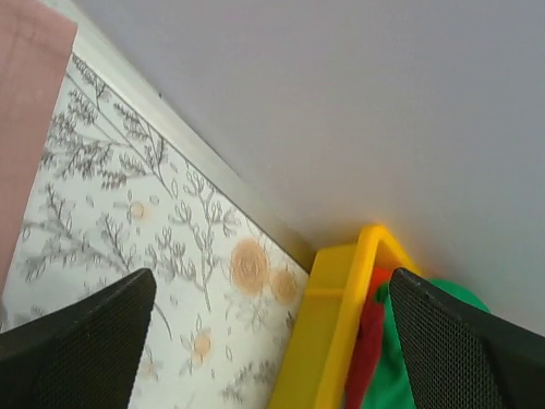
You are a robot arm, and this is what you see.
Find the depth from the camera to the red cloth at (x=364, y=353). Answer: The camera is 26.9cm from the red cloth at (x=364, y=353).
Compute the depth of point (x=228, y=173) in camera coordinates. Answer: Roughly 31.3cm.
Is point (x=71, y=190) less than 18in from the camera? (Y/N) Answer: Y
